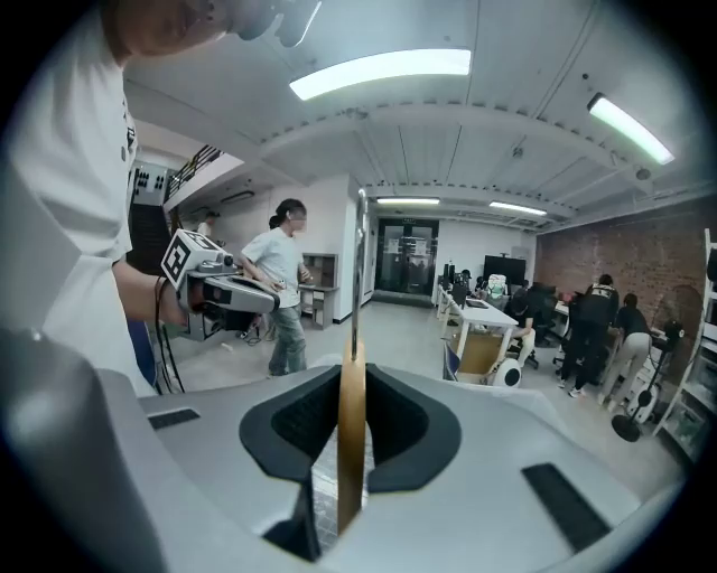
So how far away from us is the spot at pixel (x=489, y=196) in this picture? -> Maybe 2.67 m.
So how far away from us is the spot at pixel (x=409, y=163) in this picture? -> Maybe 2.37 m.
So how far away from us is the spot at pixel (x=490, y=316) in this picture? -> Maybe 1.62 m.
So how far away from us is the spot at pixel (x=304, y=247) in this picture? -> Maybe 3.22 m.
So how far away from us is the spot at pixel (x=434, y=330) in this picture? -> Maybe 3.09 m.
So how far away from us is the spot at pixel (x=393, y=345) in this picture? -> Maybe 2.53 m.
